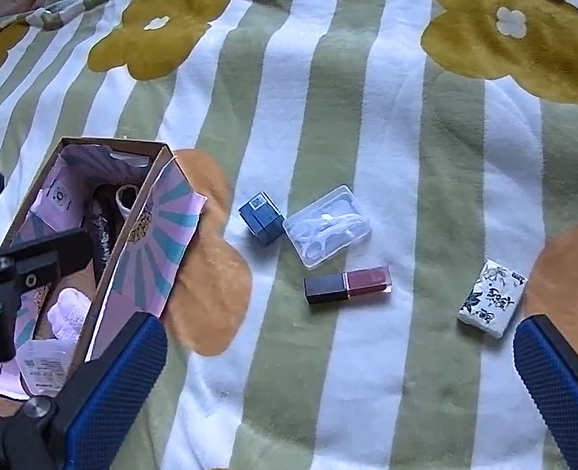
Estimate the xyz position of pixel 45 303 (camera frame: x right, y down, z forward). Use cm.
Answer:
(-31.5, 9.2, 46.1)

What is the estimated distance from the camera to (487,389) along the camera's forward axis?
1.074 ft

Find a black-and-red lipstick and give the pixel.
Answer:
[348, 283]

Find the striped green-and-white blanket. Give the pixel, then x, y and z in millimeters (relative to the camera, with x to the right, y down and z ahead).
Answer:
(404, 116), at (128, -132, 436)

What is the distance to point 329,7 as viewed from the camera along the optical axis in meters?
0.548

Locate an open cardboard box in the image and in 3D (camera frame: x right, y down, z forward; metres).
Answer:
(132, 259), at (-0.150, 0.025, 0.376)

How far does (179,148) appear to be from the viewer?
0.513 m

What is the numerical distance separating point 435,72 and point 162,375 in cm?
44.8

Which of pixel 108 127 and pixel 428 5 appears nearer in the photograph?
pixel 428 5

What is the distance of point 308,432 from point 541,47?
52.4 cm

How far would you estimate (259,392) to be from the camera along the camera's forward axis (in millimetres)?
378

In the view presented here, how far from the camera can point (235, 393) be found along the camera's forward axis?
385 mm

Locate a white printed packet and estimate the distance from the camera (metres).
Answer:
(492, 300), 0.345 metres

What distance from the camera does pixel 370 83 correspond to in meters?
0.454

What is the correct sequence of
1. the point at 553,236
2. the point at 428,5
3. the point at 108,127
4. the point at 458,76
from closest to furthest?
the point at 553,236, the point at 458,76, the point at 428,5, the point at 108,127

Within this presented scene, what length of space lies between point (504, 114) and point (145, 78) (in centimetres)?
49.5

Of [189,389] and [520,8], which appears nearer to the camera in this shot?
[189,389]

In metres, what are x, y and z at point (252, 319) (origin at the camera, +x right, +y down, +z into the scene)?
(-0.038, 0.085, 0.408)

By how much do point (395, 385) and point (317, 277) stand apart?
5.04 inches

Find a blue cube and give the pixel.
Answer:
(261, 219)

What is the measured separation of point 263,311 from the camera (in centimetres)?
41.1

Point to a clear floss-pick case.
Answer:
[327, 233]

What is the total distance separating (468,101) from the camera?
41.0 centimetres
